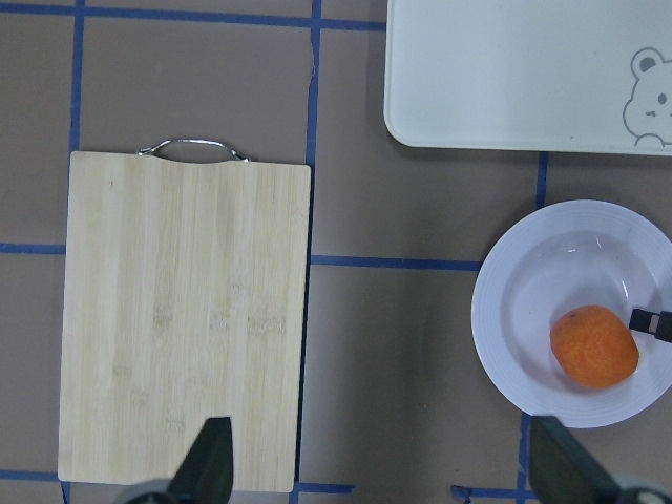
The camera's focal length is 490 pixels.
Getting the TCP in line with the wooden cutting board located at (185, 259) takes 169 millimetres to the left and 14 millimetres up.
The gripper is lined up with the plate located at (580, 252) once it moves 229 millimetres to the right and 21 millimetres up.
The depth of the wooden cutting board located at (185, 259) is 490 millimetres.
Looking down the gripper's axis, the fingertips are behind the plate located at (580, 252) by 339 millimetres.
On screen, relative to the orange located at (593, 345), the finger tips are lower.
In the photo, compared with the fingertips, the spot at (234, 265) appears higher.
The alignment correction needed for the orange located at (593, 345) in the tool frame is 224 millimetres to the right and 62 millimetres down.
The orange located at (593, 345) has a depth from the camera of 456 millimetres.
